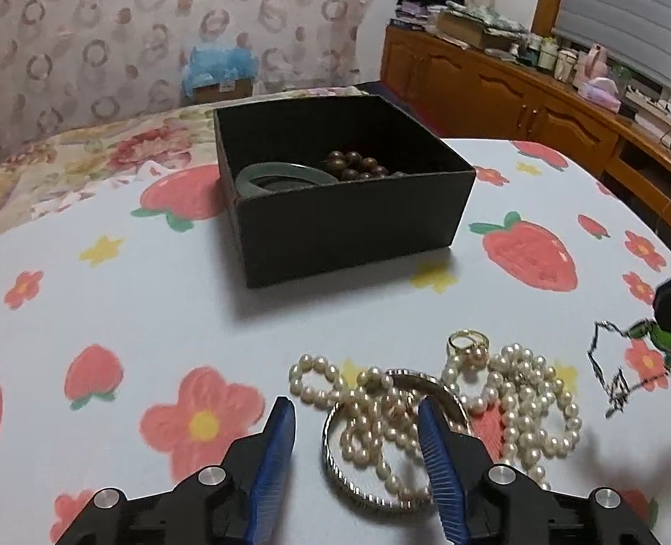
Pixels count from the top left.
Between the point at (170,223) and the cluttered wooden cabinet at (537,101), the distance is 57 inches.
The cluttered wooden cabinet at (537,101) has a depth from the camera of 46 inches.
Of the point at (475,40) and the black box at (347,232), the one farther from the camera is the point at (475,40).
The estimated depth of the point at (409,261) from the camera is 8 inches.
